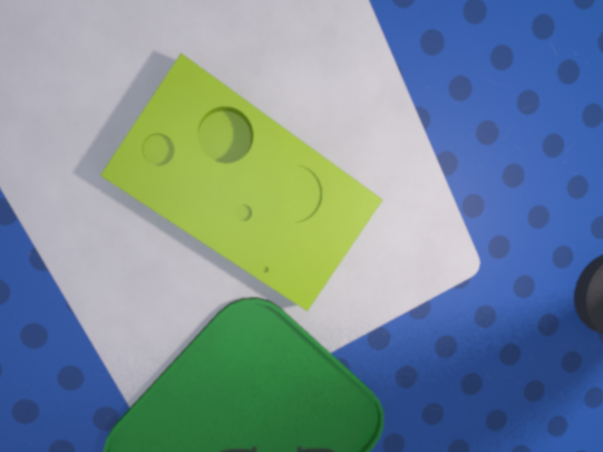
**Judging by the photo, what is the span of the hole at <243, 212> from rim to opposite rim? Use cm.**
1.5 centimeters.

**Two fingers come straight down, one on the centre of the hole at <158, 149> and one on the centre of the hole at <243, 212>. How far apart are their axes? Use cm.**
9.0 centimeters.

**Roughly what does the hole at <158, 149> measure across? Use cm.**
2.7 centimeters.

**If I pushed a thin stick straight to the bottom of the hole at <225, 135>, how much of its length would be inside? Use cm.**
2.4 centimeters.

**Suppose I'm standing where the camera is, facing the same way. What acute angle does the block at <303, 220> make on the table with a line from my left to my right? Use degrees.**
35 degrees.

